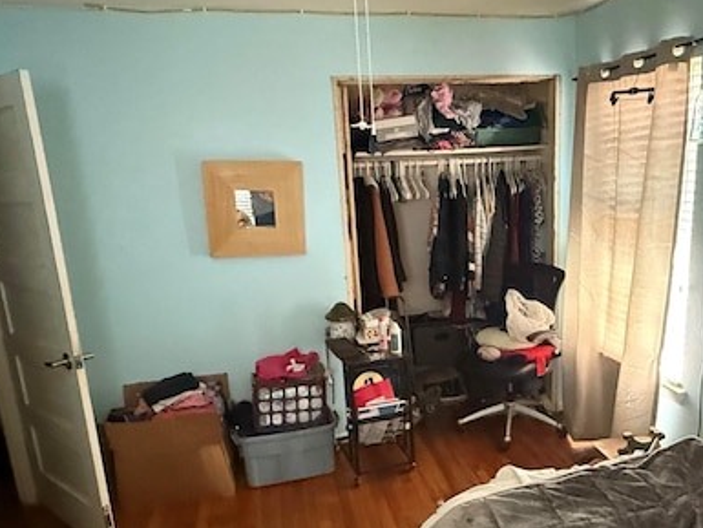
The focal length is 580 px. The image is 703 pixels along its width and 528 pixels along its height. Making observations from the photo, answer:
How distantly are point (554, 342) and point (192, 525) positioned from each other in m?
2.10

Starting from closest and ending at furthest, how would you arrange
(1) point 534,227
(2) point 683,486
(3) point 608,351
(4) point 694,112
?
(2) point 683,486 → (4) point 694,112 → (3) point 608,351 → (1) point 534,227

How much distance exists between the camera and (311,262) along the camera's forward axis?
10.7 feet

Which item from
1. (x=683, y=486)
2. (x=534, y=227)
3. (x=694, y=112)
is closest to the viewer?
(x=683, y=486)

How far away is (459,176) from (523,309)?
0.96 meters

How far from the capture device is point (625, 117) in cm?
275

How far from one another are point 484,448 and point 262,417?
4.13 ft

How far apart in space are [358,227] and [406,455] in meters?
1.35

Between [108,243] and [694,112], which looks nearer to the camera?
[694,112]

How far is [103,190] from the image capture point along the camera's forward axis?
310 centimetres

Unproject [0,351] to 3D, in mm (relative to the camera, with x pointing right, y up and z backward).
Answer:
(-1629, -427, -2962)

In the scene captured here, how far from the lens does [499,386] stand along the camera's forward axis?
3.22m

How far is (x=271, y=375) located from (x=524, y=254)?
1.66m

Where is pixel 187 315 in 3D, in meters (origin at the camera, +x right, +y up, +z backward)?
(-0.85, -0.28, -3.22)

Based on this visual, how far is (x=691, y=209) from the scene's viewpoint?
2.39 metres

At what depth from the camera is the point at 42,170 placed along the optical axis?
2.34 m

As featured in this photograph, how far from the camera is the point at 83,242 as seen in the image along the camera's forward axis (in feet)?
10.3

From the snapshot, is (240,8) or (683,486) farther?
(240,8)

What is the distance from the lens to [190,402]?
2951mm

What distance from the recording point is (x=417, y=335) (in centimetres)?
374

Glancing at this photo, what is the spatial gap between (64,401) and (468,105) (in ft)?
8.49

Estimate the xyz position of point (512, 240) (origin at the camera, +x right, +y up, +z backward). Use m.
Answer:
(0.99, 0.14, -3.50)
